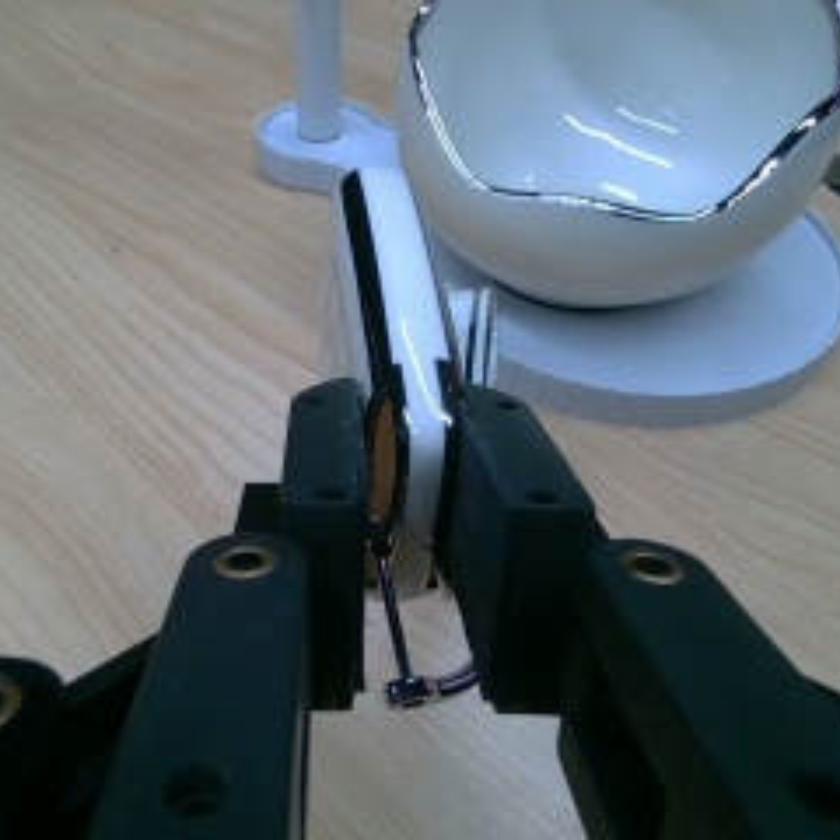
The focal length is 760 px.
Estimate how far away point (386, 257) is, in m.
0.131
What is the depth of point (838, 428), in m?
0.248
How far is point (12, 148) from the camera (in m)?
0.371
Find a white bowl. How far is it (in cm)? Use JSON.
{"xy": [624, 124], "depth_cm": 28.5}
